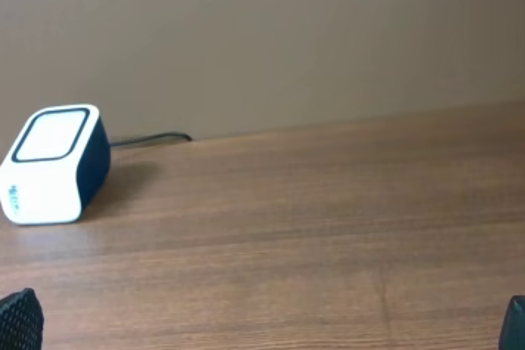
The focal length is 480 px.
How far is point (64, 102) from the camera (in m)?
0.630
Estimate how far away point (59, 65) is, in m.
0.607
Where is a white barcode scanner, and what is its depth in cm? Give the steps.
Position in the image: (55, 167)
Edges: (2, 164), (109, 164)
Span in pixels = 109 - 2 = 107 px
Actual span ~ 11.0 cm
Distance = focal length * actual span / span in pixels = 480 * 11.0 / 107 = 49.3 cm
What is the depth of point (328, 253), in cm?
39.6
